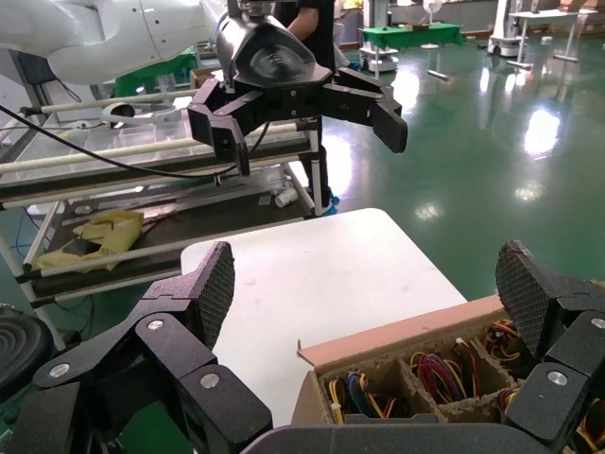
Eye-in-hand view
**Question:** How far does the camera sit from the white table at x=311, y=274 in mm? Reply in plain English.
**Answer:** It's 949 mm away.

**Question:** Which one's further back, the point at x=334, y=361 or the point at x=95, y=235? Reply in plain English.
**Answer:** The point at x=95, y=235.

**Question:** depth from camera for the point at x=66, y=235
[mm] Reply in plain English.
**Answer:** I'd say 1583 mm.

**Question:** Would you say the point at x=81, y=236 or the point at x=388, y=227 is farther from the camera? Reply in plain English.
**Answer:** The point at x=81, y=236 is deeper.

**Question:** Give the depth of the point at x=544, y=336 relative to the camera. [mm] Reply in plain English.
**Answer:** That's 109 mm.

